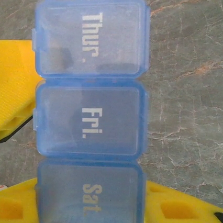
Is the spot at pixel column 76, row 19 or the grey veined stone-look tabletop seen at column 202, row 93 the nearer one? The spot at pixel column 76, row 19 is in front.
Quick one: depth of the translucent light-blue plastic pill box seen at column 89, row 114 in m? About 0.071 m from the camera.
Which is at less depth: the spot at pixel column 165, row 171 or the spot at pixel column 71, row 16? The closer one is the spot at pixel column 71, row 16.
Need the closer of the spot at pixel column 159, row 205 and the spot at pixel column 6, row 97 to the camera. Looks like the spot at pixel column 159, row 205.
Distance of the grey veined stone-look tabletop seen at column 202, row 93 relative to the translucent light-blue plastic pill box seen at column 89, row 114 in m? Somewhere around 0.197 m.
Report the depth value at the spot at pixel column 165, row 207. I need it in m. It's about 0.071 m away.
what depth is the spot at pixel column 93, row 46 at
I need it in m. It's roughly 0.070 m from the lens.
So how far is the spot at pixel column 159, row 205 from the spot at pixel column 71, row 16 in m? roughly 0.071 m
